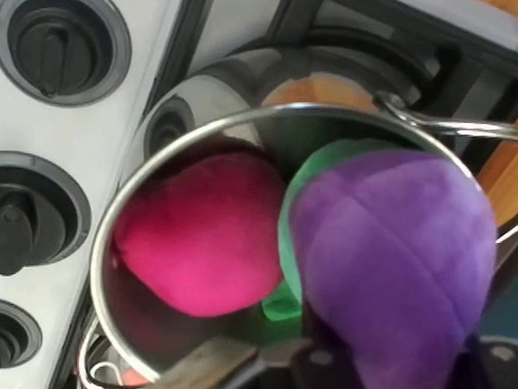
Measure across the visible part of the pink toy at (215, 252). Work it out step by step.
True span ≈ 5.8 cm
Edge pixels: (173, 173), (246, 308)
Span in the image = √((246 − 173)² + (308 − 173)²) = 153 px
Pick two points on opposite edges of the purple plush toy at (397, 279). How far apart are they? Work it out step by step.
True span ≈ 4.2 cm
Edge pixels: (329, 328), (492, 213)
Span in the image = √((492 − 329)² + (328 − 213)²) = 199 px
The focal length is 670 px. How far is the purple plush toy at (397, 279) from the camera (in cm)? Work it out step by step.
Depth = focal length × true span / span in the image = 670 × 4.2 / 199 = 14.1 cm
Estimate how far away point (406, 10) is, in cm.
23.8
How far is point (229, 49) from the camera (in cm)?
25.1
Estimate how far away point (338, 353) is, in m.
0.129
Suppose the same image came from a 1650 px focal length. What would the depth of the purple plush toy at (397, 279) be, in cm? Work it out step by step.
Depth = focal length × true span / span in the image = 1650 × 4.2 / 199 = 34.8 cm
